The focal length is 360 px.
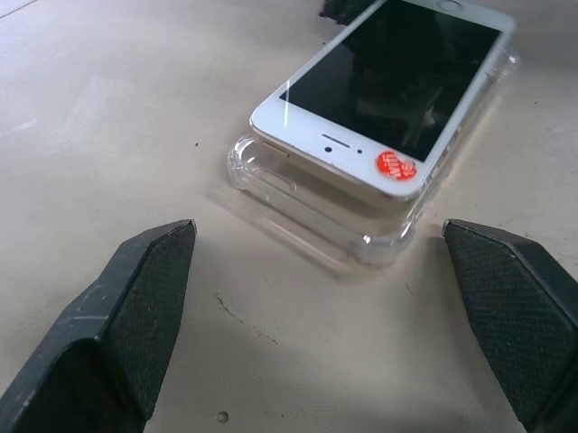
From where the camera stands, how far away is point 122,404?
63mm

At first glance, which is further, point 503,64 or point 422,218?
point 503,64

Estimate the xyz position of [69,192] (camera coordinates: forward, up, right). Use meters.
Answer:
(0.116, 0.008, -0.072)

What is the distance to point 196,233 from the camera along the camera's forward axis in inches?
4.16

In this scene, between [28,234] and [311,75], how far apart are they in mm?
105

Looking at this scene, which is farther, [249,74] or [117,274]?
[249,74]

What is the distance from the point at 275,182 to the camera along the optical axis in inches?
4.50

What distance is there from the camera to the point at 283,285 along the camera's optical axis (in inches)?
3.91

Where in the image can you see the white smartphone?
(389, 86)

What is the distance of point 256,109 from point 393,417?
9.4cm

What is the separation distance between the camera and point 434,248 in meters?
0.10

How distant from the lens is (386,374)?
86 millimetres

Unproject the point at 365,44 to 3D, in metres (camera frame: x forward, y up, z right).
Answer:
(0.133, 0.065, 0.029)

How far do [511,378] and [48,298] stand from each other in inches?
4.51

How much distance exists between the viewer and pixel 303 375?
0.285ft

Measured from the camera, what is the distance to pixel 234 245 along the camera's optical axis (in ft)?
0.35

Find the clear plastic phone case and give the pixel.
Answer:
[298, 194]

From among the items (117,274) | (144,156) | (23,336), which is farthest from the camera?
(144,156)
